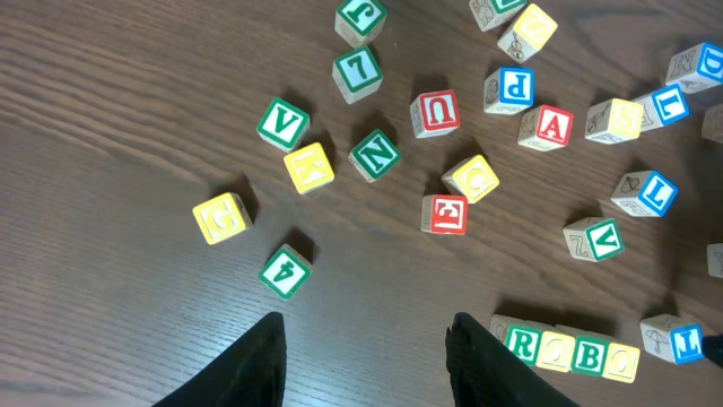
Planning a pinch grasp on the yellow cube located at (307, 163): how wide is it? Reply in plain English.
About 29 mm, judging by the image.
